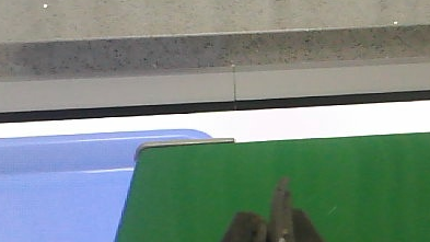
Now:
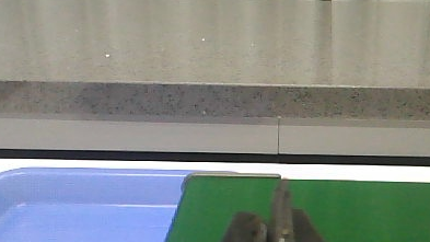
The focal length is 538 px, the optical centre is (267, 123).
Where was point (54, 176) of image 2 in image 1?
[2, 148]
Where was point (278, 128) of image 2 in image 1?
[233, 75]
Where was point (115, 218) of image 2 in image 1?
[71, 187]
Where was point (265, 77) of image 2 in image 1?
[215, 23]
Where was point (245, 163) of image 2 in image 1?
[202, 113]
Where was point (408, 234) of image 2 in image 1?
[360, 196]
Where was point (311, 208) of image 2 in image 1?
[265, 174]
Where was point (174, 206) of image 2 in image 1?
[131, 169]
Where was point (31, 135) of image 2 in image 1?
out of view
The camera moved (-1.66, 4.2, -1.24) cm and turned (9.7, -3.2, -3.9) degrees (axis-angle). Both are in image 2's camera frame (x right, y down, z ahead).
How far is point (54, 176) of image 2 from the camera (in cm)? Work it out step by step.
In image 1: (2, 148)
Lens distortion: small
Corrected for the turn = (2, 148) rotated by (-9.7, 3.2, 3.9) degrees = (30, 222)
Disparity in y = 222 - 176 = 46 px
Pixels from centre = 222 - 123 = 99 px
Depth = (focal length * move down - pixels from centre * move ahead) / disparity = (538 * 4.2 - 99 * (-1.24)) / 46 = (2259.6 - (-122.76)) / 46 = 2382.36 / 46 = 51.8 cm
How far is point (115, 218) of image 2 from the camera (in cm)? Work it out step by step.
In image 1: (71, 187)
Lens distortion: small
Corrected for the turn = (71, 187) rotated by (-9.7, 3.2, 3.9) degrees = (92, 267)
Disparity in y = 267 - 218 = 49 px
Pixels from centre = 267 - 123 = 144 px
Depth = (focal length * move down - pixels from centre * move ahead) / disparity = (538 * 4.2 - 144 * (-1.24)) / 49 = (2259.6 - (-178.56)) / 49 = 2438.16 / 49 = 49.8 cm
